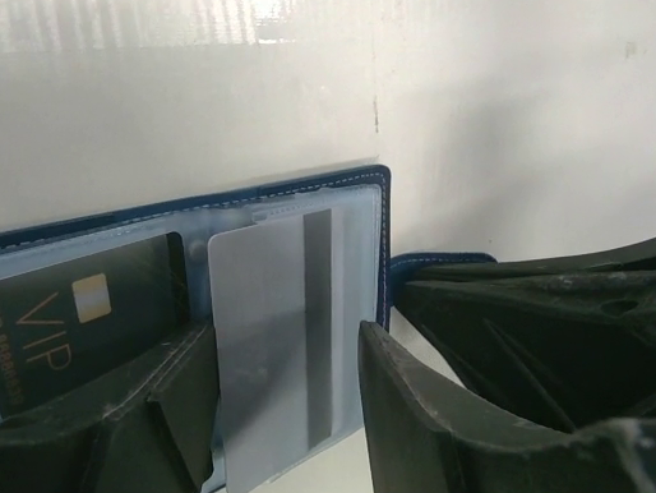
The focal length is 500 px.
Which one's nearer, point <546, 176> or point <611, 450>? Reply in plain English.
Point <611, 450> is the nearer one.

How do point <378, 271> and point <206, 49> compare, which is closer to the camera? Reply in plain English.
Closer: point <206, 49>

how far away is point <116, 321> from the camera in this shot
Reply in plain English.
About 12.6 centimeters.

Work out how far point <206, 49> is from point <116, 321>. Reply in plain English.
About 7.6 centimeters apart.

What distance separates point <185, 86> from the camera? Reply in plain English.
I'd say 13.3 centimeters.

